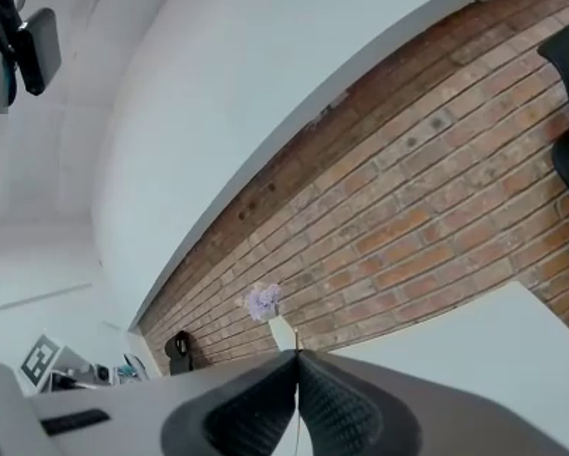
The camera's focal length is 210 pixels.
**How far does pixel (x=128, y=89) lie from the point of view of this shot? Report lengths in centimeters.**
135.0cm

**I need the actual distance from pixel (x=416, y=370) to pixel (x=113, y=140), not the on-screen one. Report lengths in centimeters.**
245.5cm

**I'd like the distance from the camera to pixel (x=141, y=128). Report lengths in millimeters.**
1156mm

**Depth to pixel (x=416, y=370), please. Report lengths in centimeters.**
34.2cm

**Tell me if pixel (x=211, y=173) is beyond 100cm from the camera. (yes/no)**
No

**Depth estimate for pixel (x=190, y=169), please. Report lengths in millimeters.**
841mm

